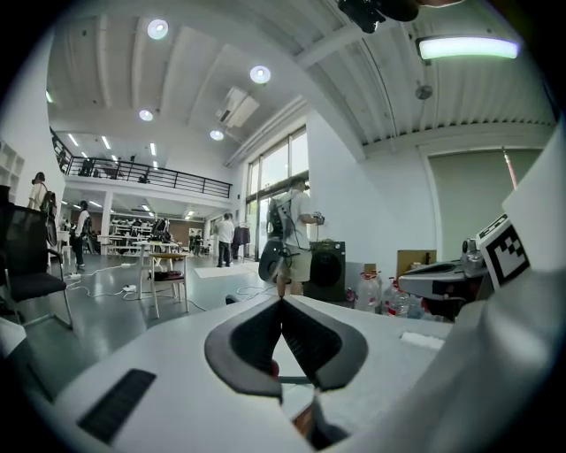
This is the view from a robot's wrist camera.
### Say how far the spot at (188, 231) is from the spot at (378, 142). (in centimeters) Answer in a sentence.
distance from the spot at (188, 231) to the spot at (378, 142) is roughly 767.2 cm

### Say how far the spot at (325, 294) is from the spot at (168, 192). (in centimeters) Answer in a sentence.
distance from the spot at (325, 294) to the spot at (168, 192) is roughly 616.2 cm

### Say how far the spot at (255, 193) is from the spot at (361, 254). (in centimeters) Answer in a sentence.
distance from the spot at (255, 193) to the spot at (361, 254) is roughly 425.0 cm

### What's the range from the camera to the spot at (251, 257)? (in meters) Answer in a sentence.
The spot at (251, 257) sits 5.139 m from the camera.

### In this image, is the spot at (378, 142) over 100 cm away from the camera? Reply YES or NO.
YES

